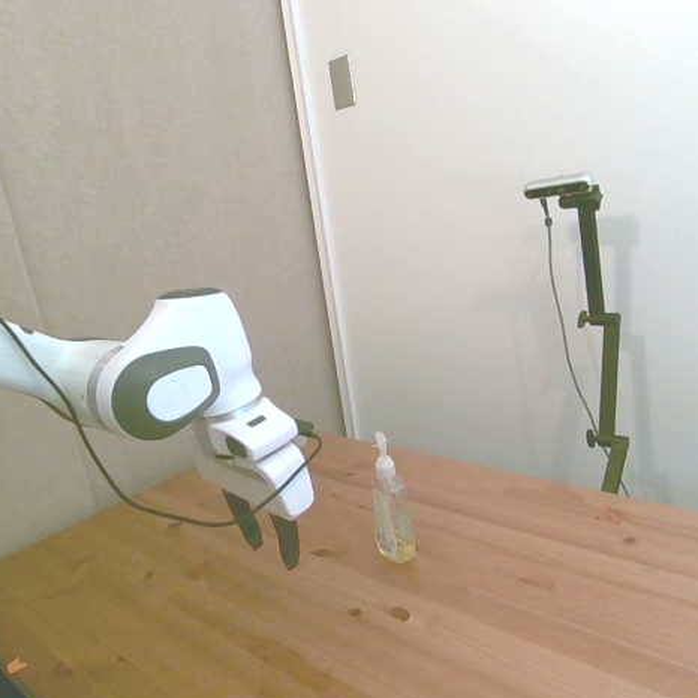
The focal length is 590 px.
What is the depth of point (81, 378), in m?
0.584
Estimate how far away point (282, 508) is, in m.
0.643
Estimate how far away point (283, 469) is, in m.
0.626
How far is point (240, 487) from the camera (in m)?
0.700
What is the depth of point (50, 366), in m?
0.597
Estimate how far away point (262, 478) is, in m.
0.653
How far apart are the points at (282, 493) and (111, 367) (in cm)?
21.2
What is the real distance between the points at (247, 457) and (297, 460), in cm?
5.3
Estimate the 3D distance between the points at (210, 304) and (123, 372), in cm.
11.3
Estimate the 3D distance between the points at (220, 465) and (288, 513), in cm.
12.6
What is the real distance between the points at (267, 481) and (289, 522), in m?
0.075
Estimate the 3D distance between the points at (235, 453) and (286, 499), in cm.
7.4
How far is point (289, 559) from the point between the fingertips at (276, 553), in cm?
4.8
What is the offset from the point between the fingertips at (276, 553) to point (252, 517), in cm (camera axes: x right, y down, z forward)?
-3.3, -4.2, 1.3
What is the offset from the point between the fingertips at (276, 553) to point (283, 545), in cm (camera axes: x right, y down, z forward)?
1.7, -2.6, -5.3
